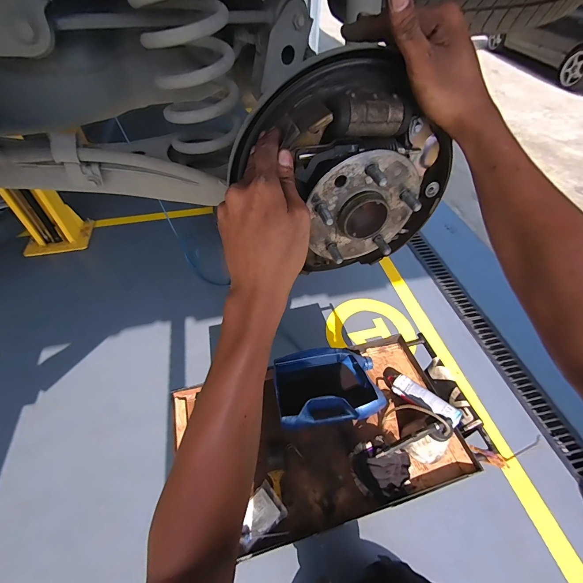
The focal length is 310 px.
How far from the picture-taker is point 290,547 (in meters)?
1.346

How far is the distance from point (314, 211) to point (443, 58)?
18.1cm

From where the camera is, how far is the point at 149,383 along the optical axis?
1927 millimetres

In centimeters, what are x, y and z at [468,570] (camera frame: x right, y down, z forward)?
(76.9, 121.4, 134.9)

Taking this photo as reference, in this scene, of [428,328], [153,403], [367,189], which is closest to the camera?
[367,189]

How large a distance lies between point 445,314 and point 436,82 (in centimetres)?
220.1

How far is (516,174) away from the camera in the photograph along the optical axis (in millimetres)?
293

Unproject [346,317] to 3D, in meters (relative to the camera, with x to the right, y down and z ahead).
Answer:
(0.382, 0.179, 2.155)

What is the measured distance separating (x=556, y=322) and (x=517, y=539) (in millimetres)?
1759

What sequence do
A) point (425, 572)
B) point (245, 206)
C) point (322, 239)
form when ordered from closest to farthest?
point (245, 206) → point (322, 239) → point (425, 572)

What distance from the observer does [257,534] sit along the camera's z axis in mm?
753

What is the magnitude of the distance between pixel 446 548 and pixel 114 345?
79.76 inches

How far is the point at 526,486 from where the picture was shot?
1.554 metres

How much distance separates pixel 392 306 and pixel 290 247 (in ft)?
6.822

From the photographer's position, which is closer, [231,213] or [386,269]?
[231,213]

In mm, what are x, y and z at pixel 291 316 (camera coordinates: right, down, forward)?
(2, 173, 2156)

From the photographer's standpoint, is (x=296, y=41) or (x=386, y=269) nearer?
(x=296, y=41)

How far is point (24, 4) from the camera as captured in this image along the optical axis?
36.4cm

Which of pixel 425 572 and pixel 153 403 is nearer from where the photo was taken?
pixel 425 572

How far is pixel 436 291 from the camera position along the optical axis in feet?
7.580

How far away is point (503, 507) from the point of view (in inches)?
58.60

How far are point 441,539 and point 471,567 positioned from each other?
0.467ft

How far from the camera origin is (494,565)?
1.355 metres
